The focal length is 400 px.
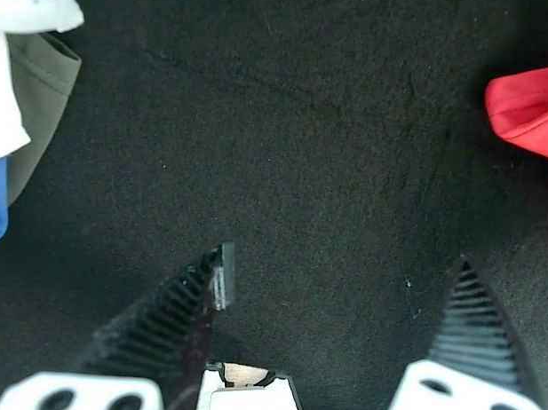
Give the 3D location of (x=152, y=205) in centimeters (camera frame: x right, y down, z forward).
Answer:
(-7.2, 0.0, 23.8)

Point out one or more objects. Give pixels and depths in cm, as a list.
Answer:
- black covering (302, 153): 22.6 cm
- shirt (528, 110): 21.1 cm

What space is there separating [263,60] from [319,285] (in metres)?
0.135

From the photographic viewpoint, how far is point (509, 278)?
9.40 inches

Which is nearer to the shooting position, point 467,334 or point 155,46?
point 467,334

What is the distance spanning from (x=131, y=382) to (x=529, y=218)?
0.234 metres

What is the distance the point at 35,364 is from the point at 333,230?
22.1cm

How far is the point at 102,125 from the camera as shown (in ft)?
0.735

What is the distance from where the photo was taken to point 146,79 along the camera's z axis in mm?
218

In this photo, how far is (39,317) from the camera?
26.2 centimetres

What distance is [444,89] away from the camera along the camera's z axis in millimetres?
214

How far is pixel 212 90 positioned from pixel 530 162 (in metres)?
0.180

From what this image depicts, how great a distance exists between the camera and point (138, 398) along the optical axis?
7.2 cm

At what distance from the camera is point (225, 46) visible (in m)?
0.214

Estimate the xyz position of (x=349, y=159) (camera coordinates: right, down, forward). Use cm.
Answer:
(4.2, -2.6, 22.5)

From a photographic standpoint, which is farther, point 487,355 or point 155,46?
point 155,46

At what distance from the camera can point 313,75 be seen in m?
0.216
